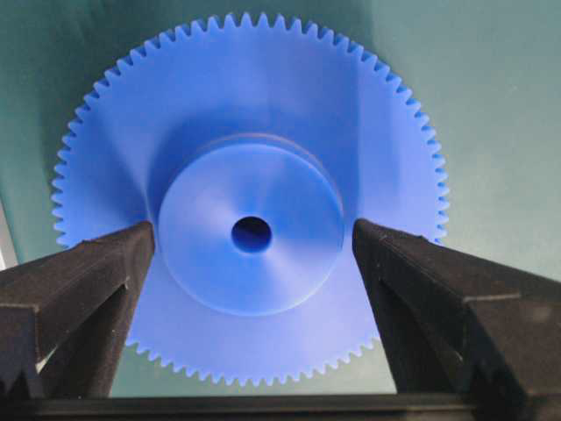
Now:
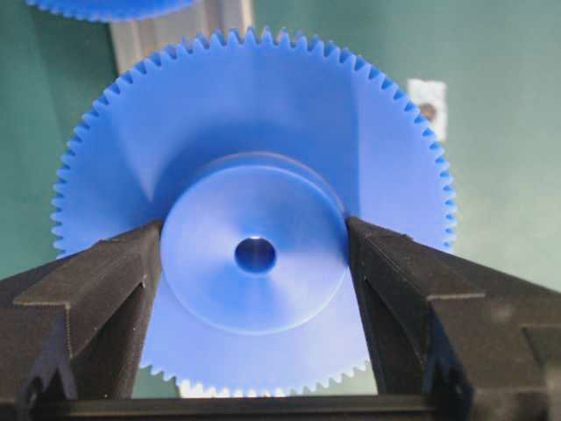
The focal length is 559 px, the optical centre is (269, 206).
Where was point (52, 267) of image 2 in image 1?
on the gripper
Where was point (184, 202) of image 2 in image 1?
moved
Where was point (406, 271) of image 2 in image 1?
on the gripper
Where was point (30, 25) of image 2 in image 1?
out of view
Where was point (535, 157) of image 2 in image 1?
hidden
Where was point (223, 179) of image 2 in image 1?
moved
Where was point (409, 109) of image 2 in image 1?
moved
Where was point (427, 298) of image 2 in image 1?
on the gripper
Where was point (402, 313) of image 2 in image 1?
on the gripper
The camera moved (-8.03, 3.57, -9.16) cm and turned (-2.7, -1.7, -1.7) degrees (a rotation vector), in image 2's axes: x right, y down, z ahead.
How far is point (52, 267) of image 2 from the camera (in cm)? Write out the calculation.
In image 1: it moves with the camera, so can't triangulate
Depth by eye: about 11.8 cm
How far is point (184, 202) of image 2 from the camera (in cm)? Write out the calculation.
In image 1: it moved, so can't triangulate
Depth by eye: about 15.2 cm
